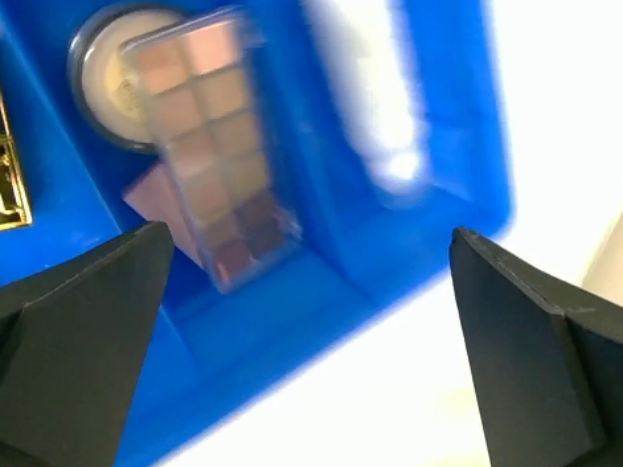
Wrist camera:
The picture puts the round beige compact at pixel (106, 98) at a depth of 207 millimeters.
The side offset from the fingertips to the round beige compact at pixel (106, 98) works out to 83 millimeters left.
The Euclidean distance from the gripper fingertips to the palette at pixel (188, 69) is 101 millimeters.
